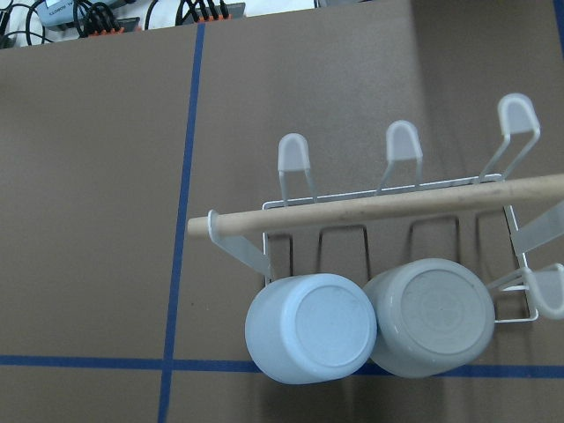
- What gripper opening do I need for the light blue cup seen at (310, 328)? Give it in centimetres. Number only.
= 5.9
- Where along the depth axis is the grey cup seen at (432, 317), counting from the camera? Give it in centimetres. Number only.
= 21.3
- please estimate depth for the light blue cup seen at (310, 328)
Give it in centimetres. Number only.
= 22.2
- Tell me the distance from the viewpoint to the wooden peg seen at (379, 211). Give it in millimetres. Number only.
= 219
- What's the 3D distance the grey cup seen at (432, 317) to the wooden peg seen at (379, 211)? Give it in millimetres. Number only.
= 62
